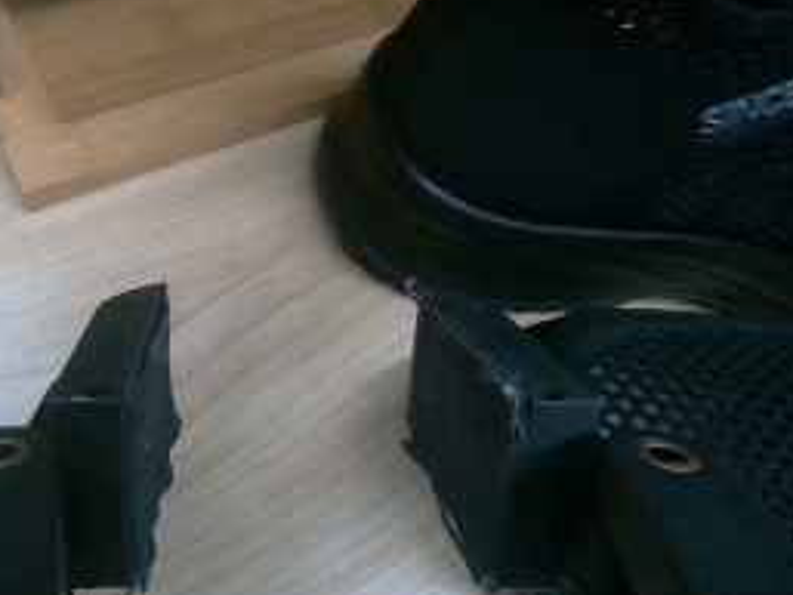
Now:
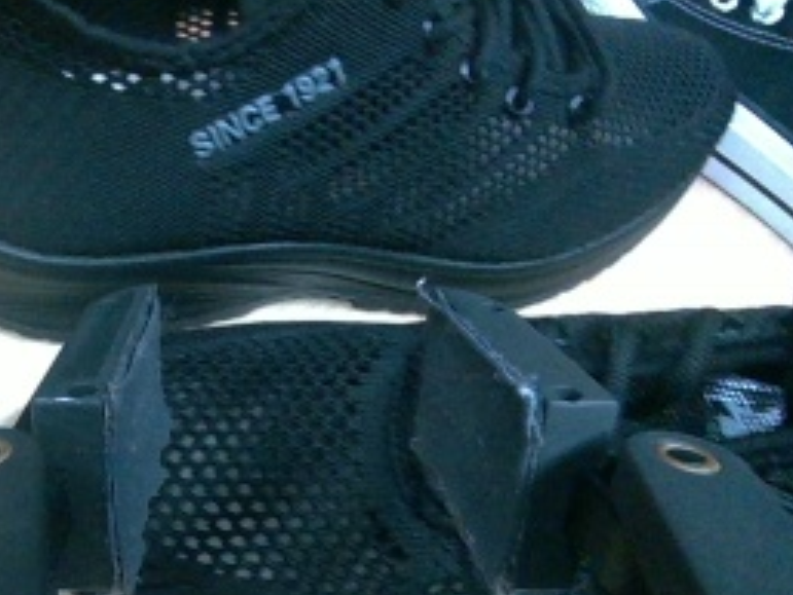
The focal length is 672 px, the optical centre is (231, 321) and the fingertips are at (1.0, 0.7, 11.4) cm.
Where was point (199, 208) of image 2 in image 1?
[669, 187]
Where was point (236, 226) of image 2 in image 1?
[694, 213]
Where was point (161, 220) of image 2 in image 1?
[622, 194]
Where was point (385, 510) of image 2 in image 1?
out of view
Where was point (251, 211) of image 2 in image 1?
[719, 199]
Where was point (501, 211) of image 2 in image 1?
out of view
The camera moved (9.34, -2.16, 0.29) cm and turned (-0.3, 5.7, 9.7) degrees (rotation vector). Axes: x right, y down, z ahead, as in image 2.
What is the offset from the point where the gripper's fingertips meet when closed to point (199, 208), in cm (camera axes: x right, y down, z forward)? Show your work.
Same point in image 1: (669, 187)
Lens distortion: small
Corrected for the turn = (669, 187) rotated by (0.3, -5.7, -9.7) degrees = (553, 128)
Disparity in x = 553 - 199 = 354 px
Pixels from centre = 553 - 231 = 322 px
Depth = (focal length * move right - pixels from centre * move ahead) / disparity = (672 * 9.34 - 322 * 0.29) / 354 = (6276.48 - 93.38) / 354 = 6183.1 / 354 = 17.5 cm
Right of the camera = (x - centre x) * depth / focal length = (199 - 231) * 17.5 / 672 = -0.8 cm
Down from the camera = (y - centre y) * depth / focal length = (208 - 321) * 17.5 / 672 = -2.9 cm
Offset = (right, down, depth) - fingertips = (-0.8, -2.9, 17.5) - (1.0, 0.7, 11.4) = (-1.8, -3.6, 6.1) cm
If I closed now, would that point be between the fingertips? no
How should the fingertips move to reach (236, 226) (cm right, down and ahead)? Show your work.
Same point in image 1: (694, 213)
Lens distortion: small
Corrected for the turn = (694, 213) rotated by (0.3, -5.7, -9.7) degrees = (579, 149)
Disparity in x = 579 - 236 = 343 px
Pixels from centre = 579 - 231 = 348 px
Depth = (focal length * move right - pixels from centre * move ahead) / disparity = (672 * 9.34 - 348 * 0.29) / 343 = (6276.48 - 100.92) / 343 = 6175.56 / 343 = 18.0 cm
Right of the camera = (x - centre x) * depth / focal length = (236 - 231) * 18.0 / 672 = 0.1 cm
Down from the camera = (y - centre y) * depth / focal length = (226 - 321) * 18.0 / 672 = -2.5 cm
Offset = (right, down, depth) - fingertips = (0.1, -2.5, 18.0) - (1.0, 0.7, 11.4) = (-0.9, -3.2, 6.6) cm
If I closed now, would that point be between the fingertips? no
